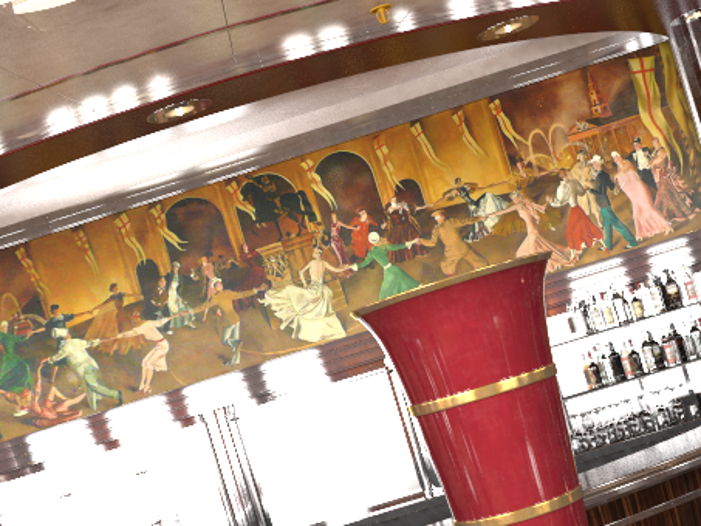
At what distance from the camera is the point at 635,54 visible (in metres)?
9.76

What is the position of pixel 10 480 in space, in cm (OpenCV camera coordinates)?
(-250, 160, 1000)

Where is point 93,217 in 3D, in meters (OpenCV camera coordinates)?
(-1.83, -0.32, 9.83)

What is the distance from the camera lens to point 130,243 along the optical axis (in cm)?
987

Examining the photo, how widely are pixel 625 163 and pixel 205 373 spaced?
3.32 meters

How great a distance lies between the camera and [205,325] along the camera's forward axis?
980 centimetres

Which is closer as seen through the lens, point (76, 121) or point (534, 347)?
point (534, 347)

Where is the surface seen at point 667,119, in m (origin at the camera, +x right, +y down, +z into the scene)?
(2.22, -0.99, 9.72)

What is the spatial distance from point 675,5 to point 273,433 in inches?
159

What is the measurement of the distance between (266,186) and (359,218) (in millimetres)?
700

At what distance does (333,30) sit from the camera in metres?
6.96

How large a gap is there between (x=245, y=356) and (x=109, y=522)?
1.61m

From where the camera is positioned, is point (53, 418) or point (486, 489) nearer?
point (486, 489)

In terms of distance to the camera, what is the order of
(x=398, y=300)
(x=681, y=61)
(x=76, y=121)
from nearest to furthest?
(x=398, y=300) → (x=76, y=121) → (x=681, y=61)

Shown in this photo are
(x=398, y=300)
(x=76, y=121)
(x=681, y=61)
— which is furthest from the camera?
(x=681, y=61)

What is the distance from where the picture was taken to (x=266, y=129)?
9.80 metres

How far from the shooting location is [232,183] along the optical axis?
32.4 feet

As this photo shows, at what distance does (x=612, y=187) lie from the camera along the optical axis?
9.71 meters

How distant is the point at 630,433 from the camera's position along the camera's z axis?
9494 mm

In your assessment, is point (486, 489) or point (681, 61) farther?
point (681, 61)

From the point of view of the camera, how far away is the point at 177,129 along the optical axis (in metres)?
9.05

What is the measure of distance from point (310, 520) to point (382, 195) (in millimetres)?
2402

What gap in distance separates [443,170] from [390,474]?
7.23 feet
